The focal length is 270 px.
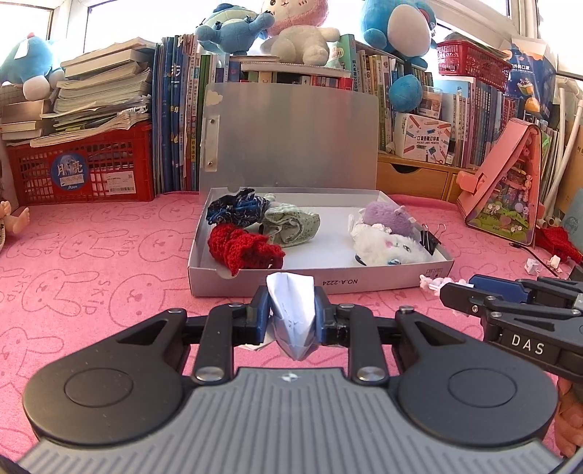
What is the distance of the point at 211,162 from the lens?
1.431 ft

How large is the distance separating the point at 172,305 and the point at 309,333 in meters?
0.172

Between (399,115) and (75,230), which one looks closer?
(75,230)

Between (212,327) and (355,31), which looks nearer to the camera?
(212,327)

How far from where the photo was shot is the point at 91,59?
0.304 m

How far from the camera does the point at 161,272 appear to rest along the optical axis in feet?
0.903

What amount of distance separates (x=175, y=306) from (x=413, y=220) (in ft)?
0.957

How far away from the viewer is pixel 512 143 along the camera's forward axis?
376 millimetres

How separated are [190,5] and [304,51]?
360mm

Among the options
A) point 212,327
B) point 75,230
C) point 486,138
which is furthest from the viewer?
point 486,138

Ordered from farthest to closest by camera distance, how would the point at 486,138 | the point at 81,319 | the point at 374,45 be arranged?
the point at 486,138
the point at 374,45
the point at 81,319

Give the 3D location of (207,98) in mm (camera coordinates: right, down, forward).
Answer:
(-144, -224, 415)

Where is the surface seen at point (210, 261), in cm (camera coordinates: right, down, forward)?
(-8.9, 3.5, 29.1)

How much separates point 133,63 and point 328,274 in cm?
44.0

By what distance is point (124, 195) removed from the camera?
0.434 meters

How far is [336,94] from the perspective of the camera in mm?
442

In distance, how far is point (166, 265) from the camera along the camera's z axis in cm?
28.6

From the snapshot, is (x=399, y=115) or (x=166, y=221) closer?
(x=166, y=221)

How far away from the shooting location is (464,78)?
48.6 centimetres

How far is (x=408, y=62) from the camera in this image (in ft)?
1.525

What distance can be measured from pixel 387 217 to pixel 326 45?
1.239 feet

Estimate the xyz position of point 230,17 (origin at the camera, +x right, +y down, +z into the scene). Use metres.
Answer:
(-0.122, -0.421, 0.411)
